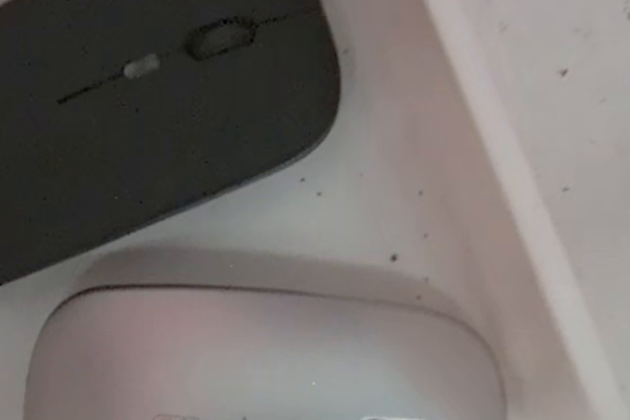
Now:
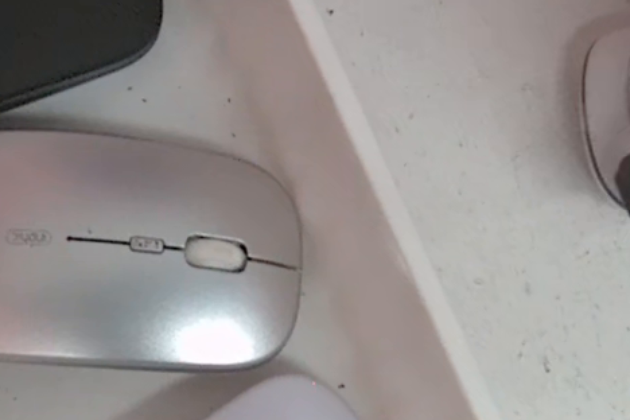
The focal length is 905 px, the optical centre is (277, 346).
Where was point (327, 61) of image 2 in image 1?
[539, 210]
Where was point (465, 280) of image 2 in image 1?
out of view
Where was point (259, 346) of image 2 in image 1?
out of view
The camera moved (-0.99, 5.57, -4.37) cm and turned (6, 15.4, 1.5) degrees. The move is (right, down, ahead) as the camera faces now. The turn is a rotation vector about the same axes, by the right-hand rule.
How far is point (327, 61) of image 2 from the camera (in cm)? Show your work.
In image 1: (539, 210)
Lens distortion: small, but non-square pixels can throw off triangulation
Depth ≈ 20.7 cm
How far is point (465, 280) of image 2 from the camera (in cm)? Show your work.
In image 1: out of view, so can't triangulate
Depth ≈ 26.3 cm
